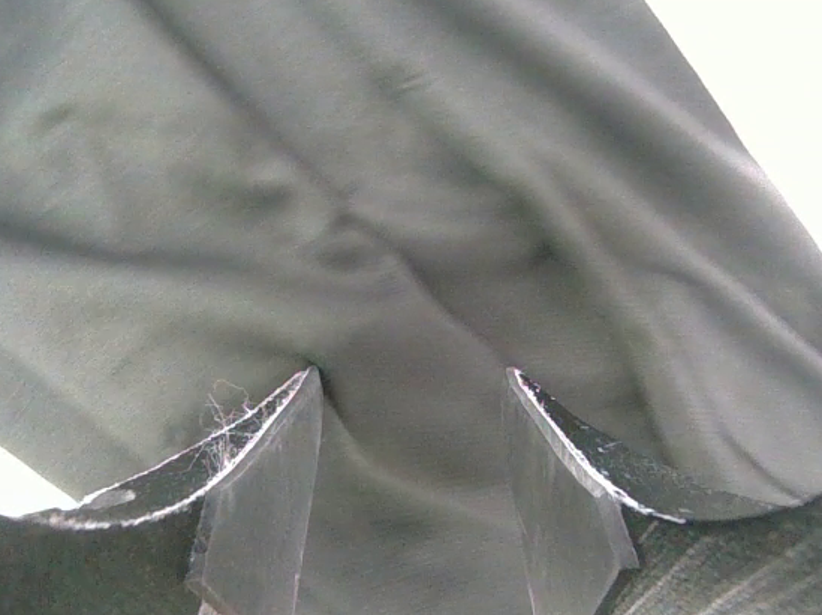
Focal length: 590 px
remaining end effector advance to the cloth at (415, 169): 6.0 cm.
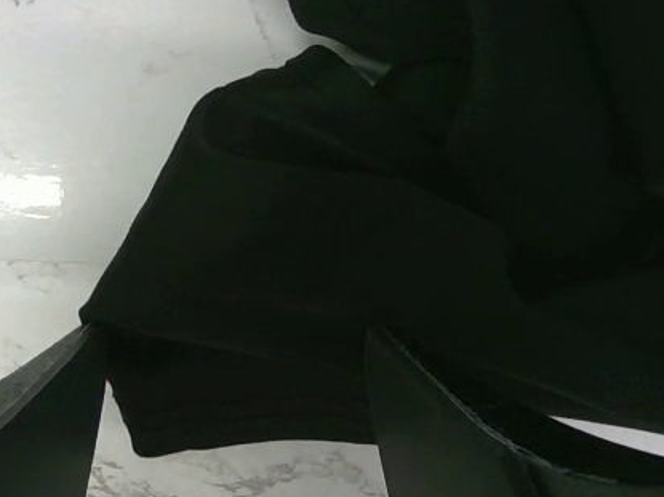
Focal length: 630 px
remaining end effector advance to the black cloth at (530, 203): 0.7 cm.
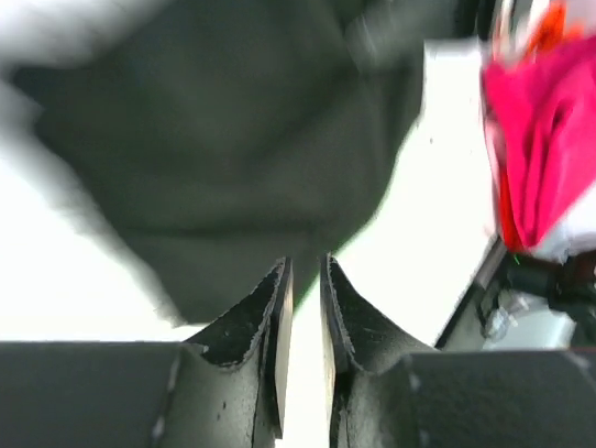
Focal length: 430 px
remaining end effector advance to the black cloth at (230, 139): 11.0 cm.
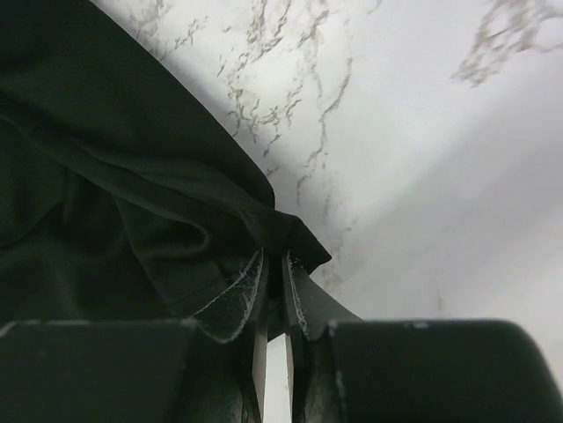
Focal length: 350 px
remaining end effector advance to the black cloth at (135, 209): 2.9 cm.
